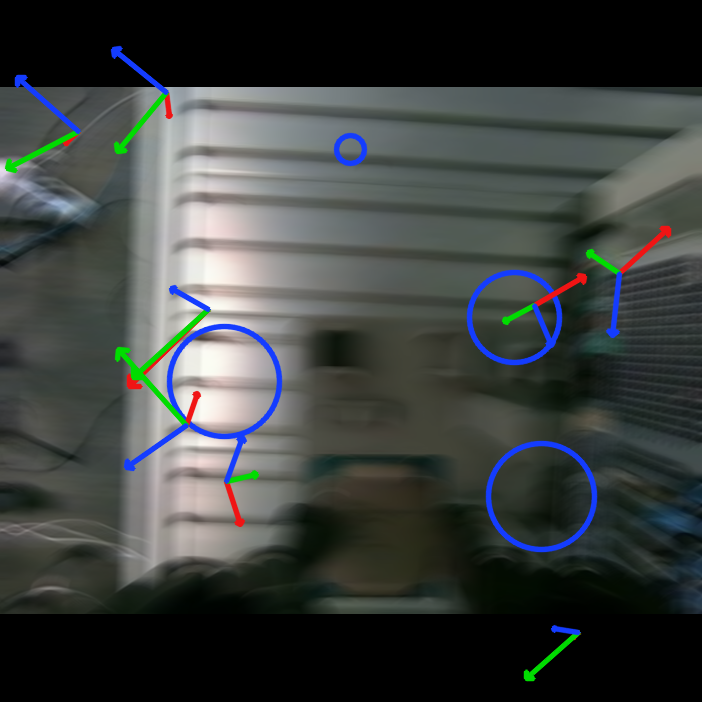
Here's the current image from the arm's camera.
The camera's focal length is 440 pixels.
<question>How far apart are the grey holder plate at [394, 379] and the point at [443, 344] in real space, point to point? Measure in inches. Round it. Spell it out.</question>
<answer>Two inches.</answer>
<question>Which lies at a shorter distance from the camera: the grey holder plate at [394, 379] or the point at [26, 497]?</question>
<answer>The grey holder plate at [394, 379].</answer>
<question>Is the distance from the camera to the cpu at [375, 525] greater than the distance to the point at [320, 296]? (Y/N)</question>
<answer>N.</answer>
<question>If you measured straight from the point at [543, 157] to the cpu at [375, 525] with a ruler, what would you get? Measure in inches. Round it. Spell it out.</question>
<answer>Fourteen inches.</answer>
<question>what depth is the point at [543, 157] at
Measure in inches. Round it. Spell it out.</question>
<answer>Fifteen inches.</answer>
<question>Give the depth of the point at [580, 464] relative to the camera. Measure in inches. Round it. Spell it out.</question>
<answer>Fourteen inches.</answer>
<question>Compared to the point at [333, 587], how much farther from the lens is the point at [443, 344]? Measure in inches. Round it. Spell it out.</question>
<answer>Nine inches.</answer>
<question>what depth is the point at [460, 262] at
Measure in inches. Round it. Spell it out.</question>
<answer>Fifteen inches.</answer>
